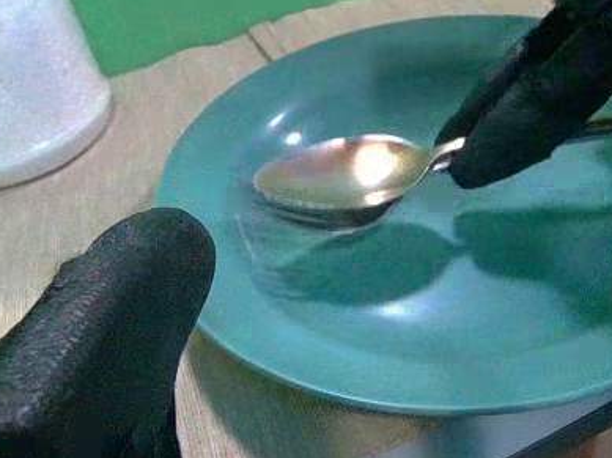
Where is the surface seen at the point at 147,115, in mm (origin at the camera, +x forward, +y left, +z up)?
(375, 91, 66)

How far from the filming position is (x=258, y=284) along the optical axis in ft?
0.757

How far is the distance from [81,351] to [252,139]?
0.231 m

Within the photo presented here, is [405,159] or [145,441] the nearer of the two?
[145,441]

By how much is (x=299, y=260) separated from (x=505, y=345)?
0.083 m

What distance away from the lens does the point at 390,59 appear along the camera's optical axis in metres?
0.323

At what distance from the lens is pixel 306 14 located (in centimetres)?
44.0

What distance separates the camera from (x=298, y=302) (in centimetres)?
22.8

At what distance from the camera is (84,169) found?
344 millimetres

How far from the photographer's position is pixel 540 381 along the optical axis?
176 millimetres

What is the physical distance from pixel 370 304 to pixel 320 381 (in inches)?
2.00

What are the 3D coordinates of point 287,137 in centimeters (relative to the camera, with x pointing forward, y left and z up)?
(29.9, 0.8, 4.3)

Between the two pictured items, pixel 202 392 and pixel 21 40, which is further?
pixel 21 40

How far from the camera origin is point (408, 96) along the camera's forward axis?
315mm

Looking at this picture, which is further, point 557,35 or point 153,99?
point 153,99

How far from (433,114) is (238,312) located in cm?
14.7

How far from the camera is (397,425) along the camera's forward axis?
0.198 meters

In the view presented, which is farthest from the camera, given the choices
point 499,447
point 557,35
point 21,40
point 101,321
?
point 21,40

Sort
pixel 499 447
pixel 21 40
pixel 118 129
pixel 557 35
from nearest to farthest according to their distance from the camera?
pixel 499 447 → pixel 557 35 → pixel 21 40 → pixel 118 129

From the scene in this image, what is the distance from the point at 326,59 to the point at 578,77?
0.490 feet

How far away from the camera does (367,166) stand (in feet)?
0.795

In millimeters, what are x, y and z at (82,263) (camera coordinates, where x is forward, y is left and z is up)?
(81, 27, -4)

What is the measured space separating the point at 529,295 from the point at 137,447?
17.5 cm
